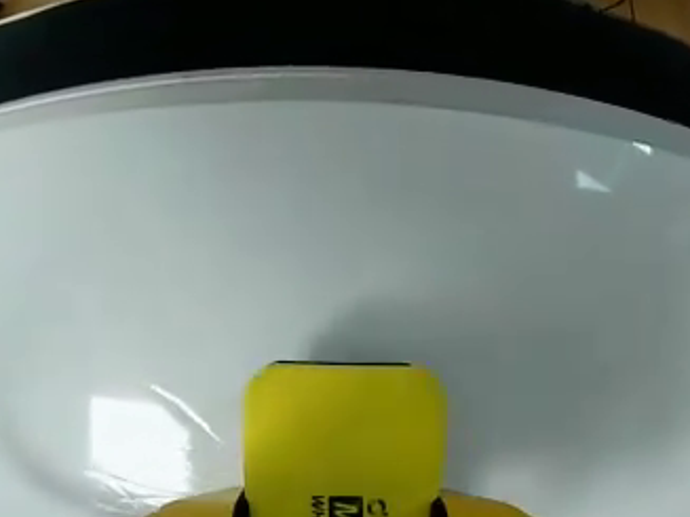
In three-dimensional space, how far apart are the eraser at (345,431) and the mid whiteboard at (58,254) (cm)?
13.7 cm
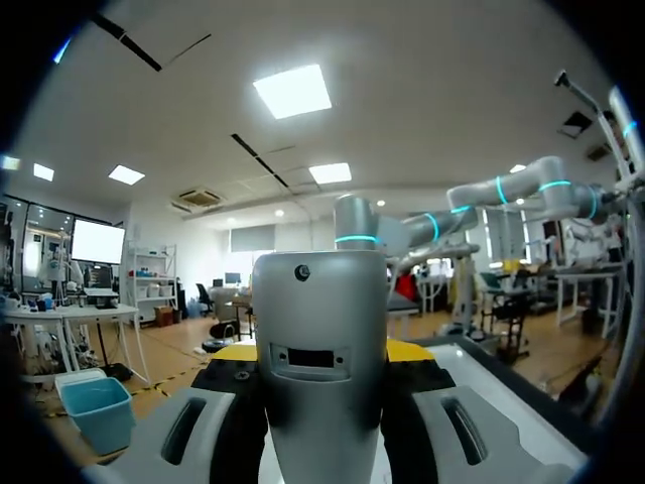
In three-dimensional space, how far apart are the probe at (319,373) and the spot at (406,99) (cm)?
234.2 cm
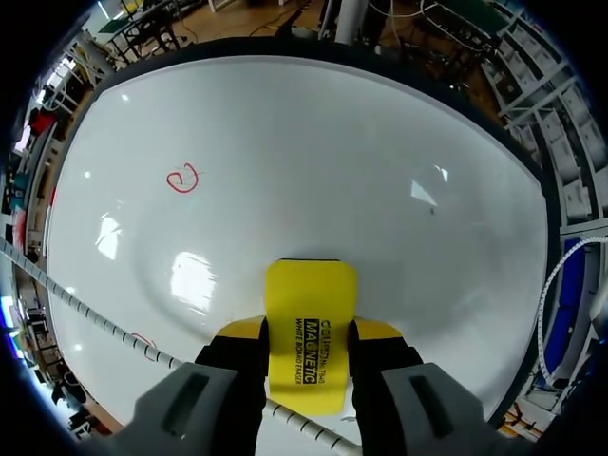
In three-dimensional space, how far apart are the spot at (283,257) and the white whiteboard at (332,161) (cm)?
7.7 cm
